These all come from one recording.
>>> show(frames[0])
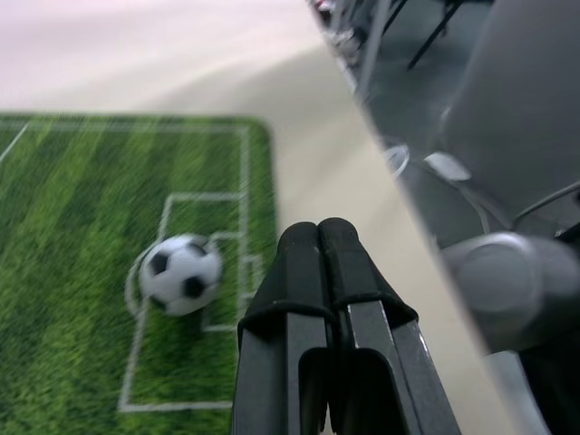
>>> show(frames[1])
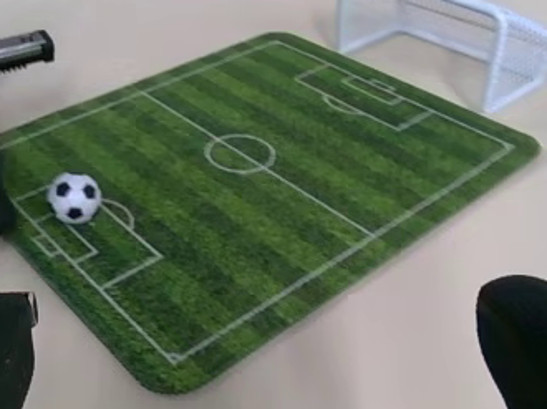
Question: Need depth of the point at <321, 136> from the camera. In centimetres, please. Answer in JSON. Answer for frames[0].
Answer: {"estimate_cm": 17.8}

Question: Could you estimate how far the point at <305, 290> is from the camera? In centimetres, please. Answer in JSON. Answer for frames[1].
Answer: {"estimate_cm": 25.0}

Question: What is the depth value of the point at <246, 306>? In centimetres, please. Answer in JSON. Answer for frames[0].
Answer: {"estimate_cm": 11.1}

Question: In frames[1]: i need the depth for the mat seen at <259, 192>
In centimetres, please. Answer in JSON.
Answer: {"estimate_cm": 30.1}

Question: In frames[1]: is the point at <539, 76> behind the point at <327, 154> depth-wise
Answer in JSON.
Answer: {"estimate": true}

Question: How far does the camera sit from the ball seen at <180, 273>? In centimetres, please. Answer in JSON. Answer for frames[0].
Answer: {"estimate_cm": 10.2}

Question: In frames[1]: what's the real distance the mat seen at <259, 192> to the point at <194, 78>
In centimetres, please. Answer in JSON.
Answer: {"estimate_cm": 12.0}

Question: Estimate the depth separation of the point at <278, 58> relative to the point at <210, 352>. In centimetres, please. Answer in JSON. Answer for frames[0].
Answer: {"estimate_cm": 13.9}

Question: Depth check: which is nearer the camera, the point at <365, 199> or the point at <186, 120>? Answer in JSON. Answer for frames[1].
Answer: {"estimate": "point at <365, 199>"}

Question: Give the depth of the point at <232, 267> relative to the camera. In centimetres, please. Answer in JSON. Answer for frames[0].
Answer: {"estimate_cm": 12.1}

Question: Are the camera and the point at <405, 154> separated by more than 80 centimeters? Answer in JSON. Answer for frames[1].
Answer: {"estimate": false}

